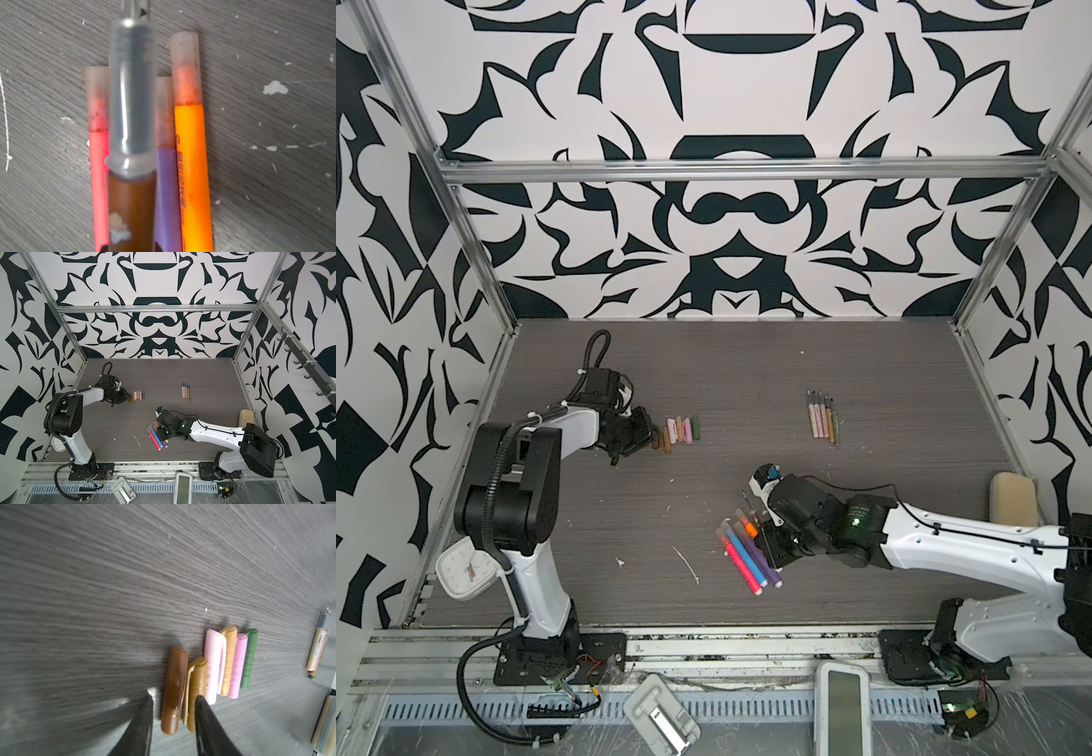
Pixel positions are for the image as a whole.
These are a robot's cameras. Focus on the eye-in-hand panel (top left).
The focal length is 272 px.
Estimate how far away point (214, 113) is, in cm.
14.8
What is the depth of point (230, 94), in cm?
14.5
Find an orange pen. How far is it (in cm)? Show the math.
Pixel: (192, 193)
Opposite edges: (177, 172), (208, 170)
Span in the image = sqrt((208 - 177)**2 + (172 - 170)**2) = 31 px
True span ~ 1.5 cm
Depth = focal length * true span / span in the image = 272 * 1.5 / 31 = 13.2 cm
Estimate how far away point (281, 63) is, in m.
0.14
